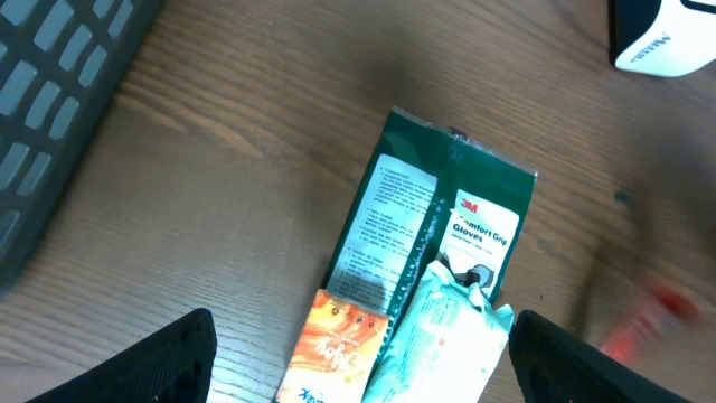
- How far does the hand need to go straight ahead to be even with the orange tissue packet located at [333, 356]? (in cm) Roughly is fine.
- Something like 9 cm.
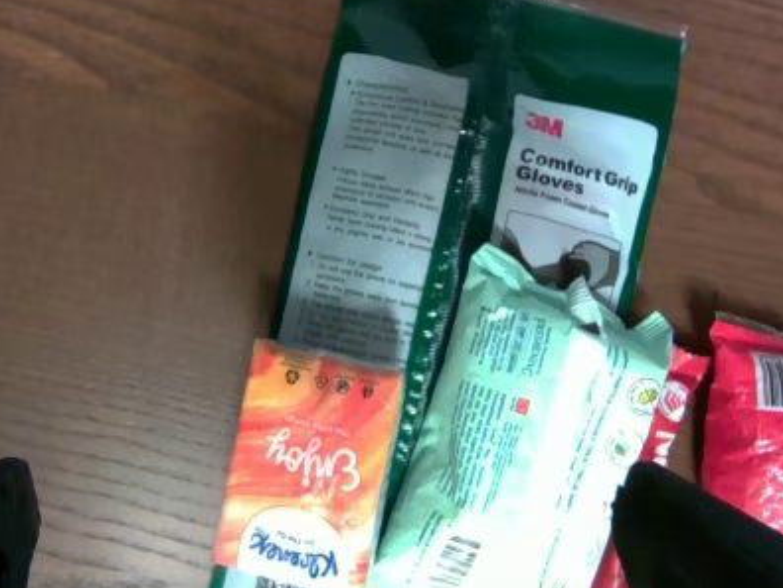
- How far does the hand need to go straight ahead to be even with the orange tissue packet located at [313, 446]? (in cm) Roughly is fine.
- Something like 9 cm.
